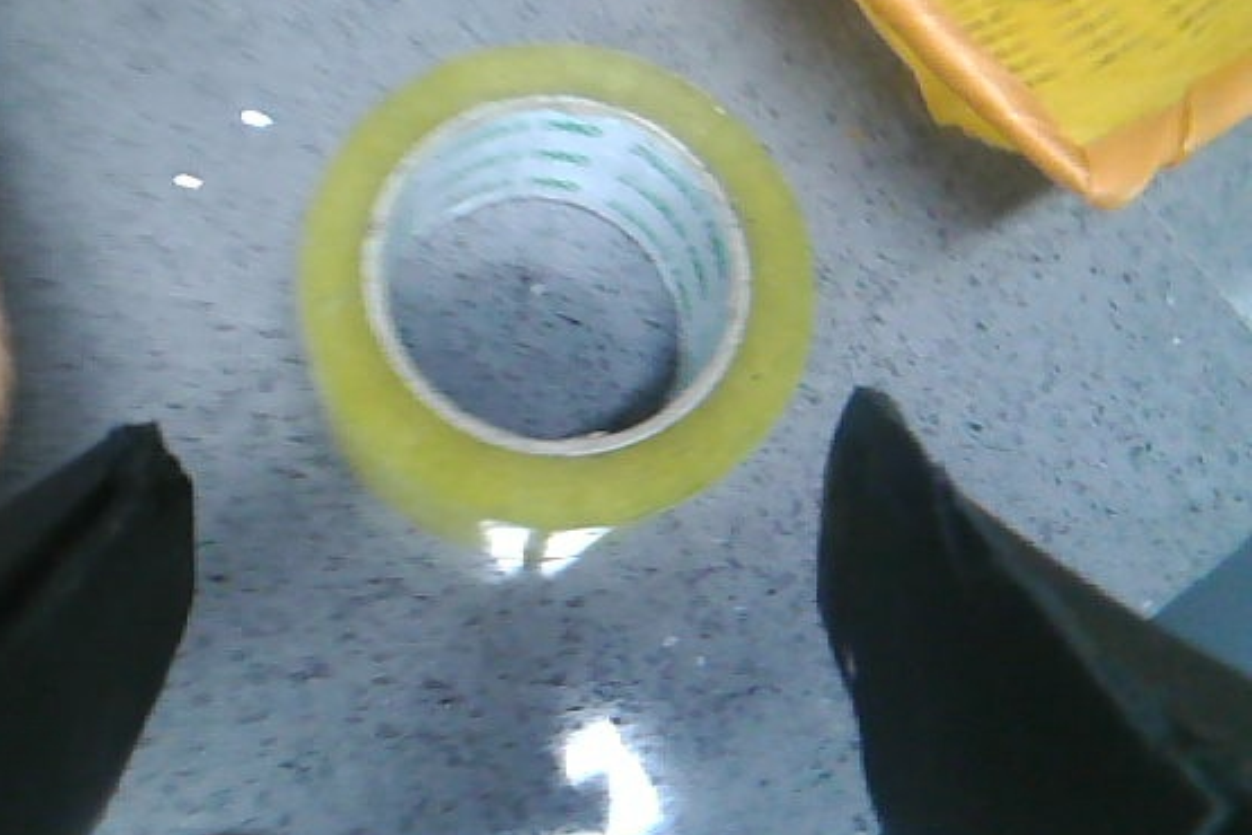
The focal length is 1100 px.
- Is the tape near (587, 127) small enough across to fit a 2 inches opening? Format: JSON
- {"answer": false}
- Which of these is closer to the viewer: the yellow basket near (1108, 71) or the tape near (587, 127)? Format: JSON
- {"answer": "tape"}
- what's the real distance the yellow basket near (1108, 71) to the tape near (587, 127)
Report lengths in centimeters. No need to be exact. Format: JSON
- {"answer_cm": 16}
